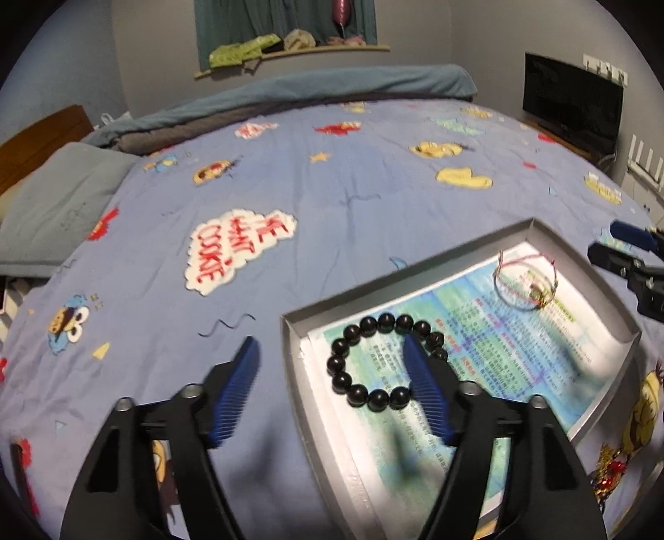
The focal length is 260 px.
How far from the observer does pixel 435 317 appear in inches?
8.02

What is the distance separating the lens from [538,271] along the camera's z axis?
8.29 inches

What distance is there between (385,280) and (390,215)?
135 millimetres

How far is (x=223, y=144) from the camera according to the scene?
2.096 feet

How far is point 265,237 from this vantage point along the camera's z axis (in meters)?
0.31

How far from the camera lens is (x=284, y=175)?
43.0 cm

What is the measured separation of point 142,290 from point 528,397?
1.385ft

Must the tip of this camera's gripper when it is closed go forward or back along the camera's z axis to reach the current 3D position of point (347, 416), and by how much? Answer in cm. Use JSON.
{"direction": "forward", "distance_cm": 2.8}

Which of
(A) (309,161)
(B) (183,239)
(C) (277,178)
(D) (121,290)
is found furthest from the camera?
(A) (309,161)

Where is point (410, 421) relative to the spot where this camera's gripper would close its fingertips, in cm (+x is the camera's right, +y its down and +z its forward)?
(5.4, 6.6, 1.8)

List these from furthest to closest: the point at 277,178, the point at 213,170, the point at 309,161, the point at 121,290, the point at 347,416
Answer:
the point at 213,170, the point at 309,161, the point at 277,178, the point at 121,290, the point at 347,416

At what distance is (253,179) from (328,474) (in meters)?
0.46

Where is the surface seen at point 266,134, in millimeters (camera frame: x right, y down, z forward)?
(-190, -404, 642)

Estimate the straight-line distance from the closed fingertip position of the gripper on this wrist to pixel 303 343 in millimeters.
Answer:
78

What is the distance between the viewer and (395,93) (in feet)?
2.82

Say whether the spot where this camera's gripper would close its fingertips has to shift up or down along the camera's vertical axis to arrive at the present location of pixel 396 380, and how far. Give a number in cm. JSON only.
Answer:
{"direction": "down", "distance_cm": 4.3}

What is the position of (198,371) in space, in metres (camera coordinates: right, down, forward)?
(-0.118, 0.086, 0.192)

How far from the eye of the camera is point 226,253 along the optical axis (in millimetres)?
294

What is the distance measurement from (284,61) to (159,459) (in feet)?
7.60

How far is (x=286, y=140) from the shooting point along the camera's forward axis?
578mm

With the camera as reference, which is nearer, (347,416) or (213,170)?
(347,416)

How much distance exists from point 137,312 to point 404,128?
2.261ft

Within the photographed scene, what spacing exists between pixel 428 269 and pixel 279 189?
0.28 meters

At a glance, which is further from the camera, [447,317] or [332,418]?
[447,317]

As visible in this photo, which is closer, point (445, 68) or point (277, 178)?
point (277, 178)

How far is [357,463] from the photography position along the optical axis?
5.23 inches

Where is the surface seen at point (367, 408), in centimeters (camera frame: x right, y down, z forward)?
(2.5, 9.4, 16.1)
